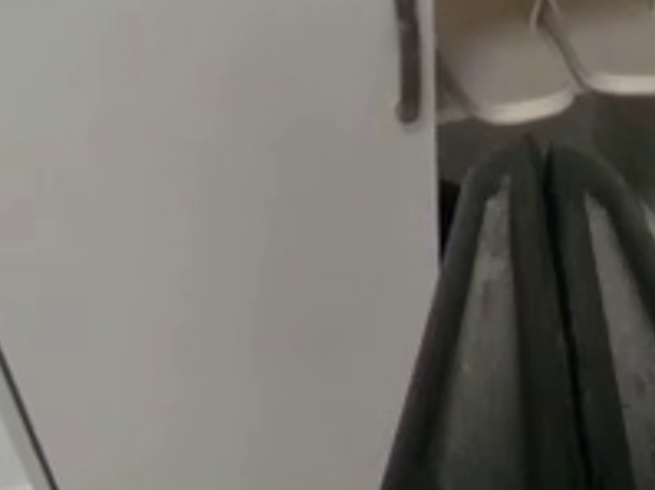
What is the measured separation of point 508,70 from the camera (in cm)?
61.0

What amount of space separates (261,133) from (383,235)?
9.4 cm

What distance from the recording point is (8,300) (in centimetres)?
52.1

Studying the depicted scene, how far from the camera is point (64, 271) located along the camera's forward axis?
520 mm

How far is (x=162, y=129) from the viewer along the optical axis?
48.7cm

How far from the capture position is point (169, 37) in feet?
1.509

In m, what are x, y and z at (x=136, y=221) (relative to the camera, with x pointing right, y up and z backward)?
(-0.087, 0.011, -0.514)

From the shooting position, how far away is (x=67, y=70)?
0.457 meters

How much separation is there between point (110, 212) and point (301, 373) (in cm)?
15.8

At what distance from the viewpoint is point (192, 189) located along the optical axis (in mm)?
510

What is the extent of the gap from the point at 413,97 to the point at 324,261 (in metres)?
0.105

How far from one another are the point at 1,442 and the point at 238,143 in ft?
1.816

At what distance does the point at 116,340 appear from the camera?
0.555 m

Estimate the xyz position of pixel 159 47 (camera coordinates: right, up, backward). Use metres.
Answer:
(-0.069, 0.083, -0.461)

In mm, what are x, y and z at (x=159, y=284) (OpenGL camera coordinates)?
(-80, -19, -541)

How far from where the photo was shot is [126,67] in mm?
463
